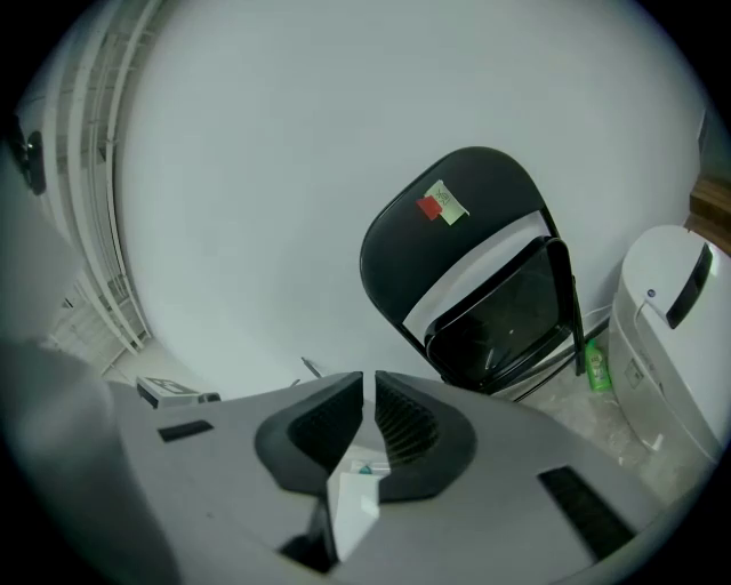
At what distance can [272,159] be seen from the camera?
34.7 centimetres

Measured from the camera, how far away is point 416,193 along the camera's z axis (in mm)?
302

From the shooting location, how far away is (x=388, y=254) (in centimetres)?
35.0

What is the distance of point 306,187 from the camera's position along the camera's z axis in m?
0.378

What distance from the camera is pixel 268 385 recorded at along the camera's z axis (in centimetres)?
98.4

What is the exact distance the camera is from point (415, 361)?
63.7 cm

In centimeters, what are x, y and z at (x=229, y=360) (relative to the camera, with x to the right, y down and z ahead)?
(-93.0, 49.7, 94.0)

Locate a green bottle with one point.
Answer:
(594, 365)

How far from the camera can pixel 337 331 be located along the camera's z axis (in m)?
0.618

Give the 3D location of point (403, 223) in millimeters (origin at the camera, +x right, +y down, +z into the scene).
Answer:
(74, -126, 324)

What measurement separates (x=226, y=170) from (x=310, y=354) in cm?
76.0

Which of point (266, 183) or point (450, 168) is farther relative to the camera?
point (266, 183)

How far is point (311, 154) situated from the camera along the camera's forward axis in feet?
1.097

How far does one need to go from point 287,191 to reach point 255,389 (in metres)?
1.390

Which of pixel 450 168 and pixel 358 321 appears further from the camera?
pixel 358 321

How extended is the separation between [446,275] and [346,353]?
1.591 ft

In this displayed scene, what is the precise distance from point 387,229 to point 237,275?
0.589 meters

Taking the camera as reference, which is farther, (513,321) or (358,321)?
(358,321)
